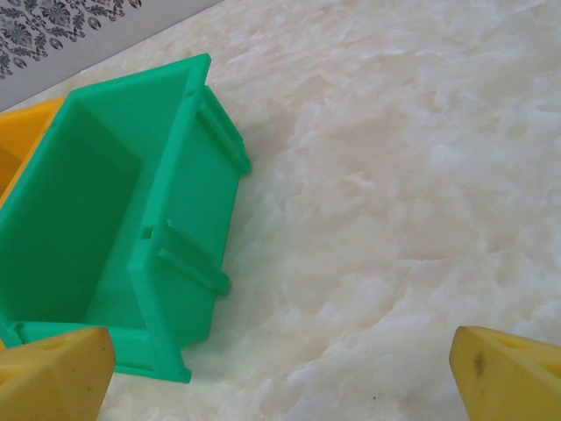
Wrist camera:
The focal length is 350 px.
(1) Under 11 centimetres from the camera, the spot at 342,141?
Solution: no
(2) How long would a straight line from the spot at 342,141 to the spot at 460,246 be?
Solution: 106 millimetres
